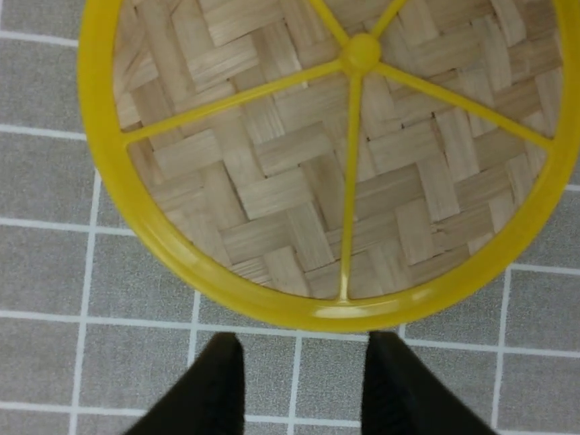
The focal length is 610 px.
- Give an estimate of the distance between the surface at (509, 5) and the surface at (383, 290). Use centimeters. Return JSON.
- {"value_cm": 13.1}
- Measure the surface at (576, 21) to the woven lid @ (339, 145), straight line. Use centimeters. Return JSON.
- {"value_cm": 12.4}
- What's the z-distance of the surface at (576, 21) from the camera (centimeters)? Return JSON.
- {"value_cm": 27.0}
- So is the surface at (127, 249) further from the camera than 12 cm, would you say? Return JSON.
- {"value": true}
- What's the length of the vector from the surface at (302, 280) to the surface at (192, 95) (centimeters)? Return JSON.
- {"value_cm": 8.8}
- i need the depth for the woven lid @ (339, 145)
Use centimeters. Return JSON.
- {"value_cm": 24.4}
